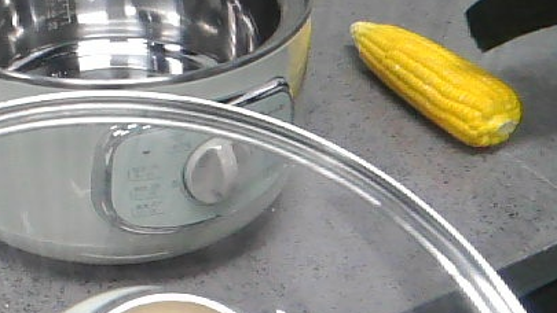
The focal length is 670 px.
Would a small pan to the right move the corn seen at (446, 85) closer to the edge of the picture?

No

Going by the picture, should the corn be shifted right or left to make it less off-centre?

Left

